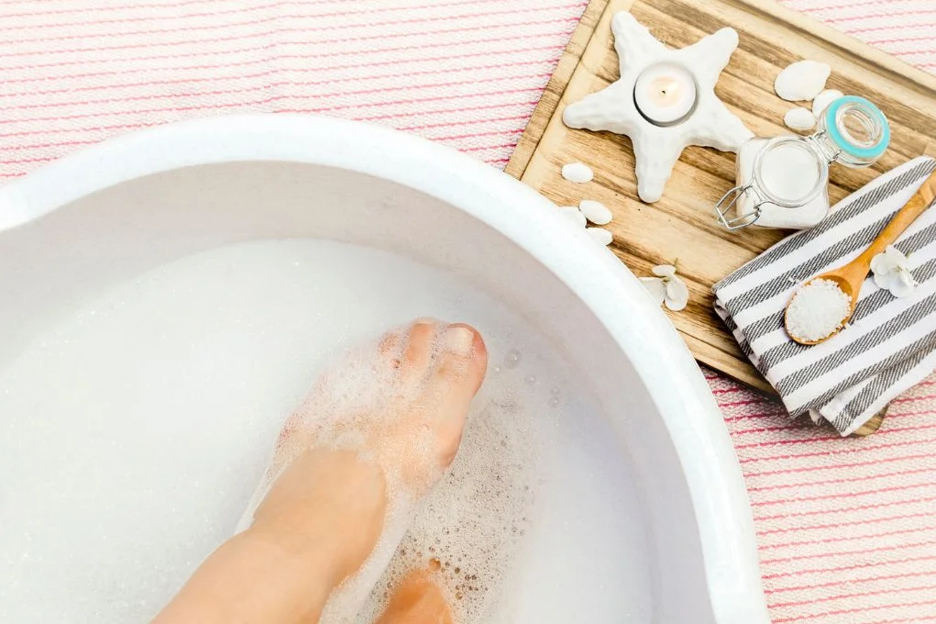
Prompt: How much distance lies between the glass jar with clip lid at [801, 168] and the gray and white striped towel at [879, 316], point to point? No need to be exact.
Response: 11 cm.

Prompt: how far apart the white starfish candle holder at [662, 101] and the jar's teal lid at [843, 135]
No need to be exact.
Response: 12 cm.

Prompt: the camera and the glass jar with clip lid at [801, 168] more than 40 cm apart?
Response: Yes.

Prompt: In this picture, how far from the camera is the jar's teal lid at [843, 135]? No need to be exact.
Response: 63 cm.

